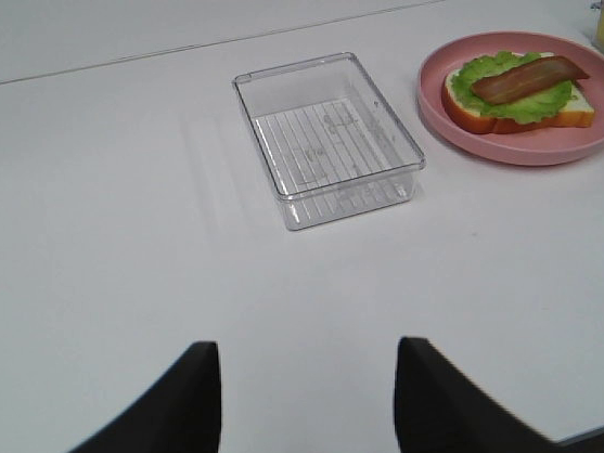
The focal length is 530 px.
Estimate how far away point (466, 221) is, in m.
0.475
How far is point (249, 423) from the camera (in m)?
0.364
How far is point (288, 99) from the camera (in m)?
0.586
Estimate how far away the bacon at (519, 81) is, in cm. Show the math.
Physical span ≈ 10.8 cm
Opposite edges: (476, 94), (574, 65)
Span in the image = √((574 − 476)² + (94 − 65)²) = 102 px
Depth = focal length × physical span ÷ span in the image = 530 × 10.8 ÷ 102 = 56.1 cm
